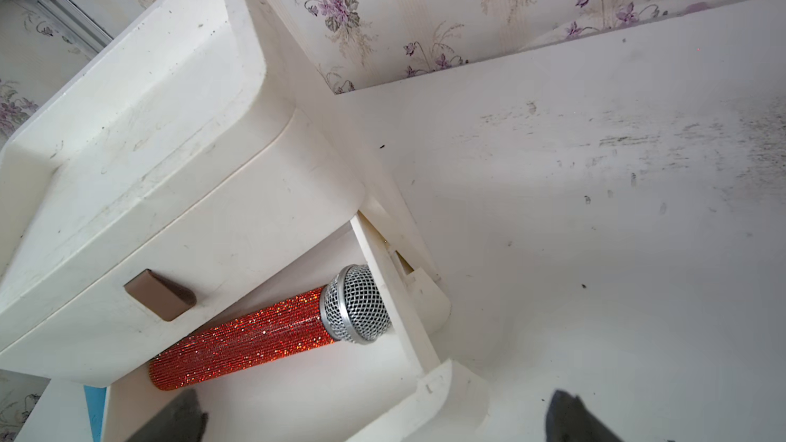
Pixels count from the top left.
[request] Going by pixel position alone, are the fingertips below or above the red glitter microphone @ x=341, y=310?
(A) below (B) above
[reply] (A)
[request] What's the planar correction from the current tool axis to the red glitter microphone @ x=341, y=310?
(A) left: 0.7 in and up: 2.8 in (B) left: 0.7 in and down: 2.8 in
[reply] (B)
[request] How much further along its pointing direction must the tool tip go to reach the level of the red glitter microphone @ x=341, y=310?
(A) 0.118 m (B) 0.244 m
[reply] (A)
